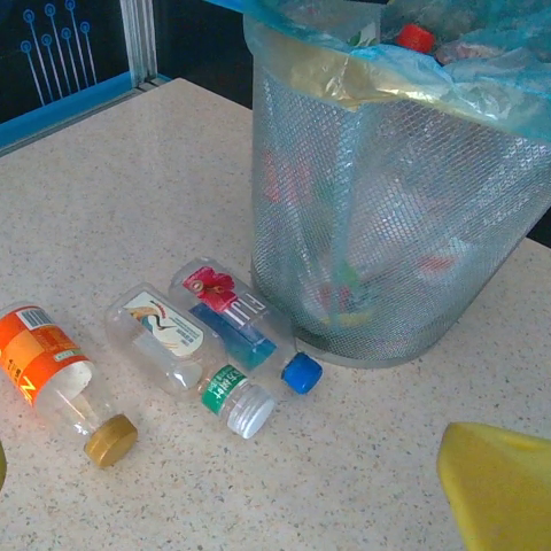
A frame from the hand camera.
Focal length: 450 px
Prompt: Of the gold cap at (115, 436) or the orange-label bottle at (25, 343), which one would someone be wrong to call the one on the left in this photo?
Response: the gold cap

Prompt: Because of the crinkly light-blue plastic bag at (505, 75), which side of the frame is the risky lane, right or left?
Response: right

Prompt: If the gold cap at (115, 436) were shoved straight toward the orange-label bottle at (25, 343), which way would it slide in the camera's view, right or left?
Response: left

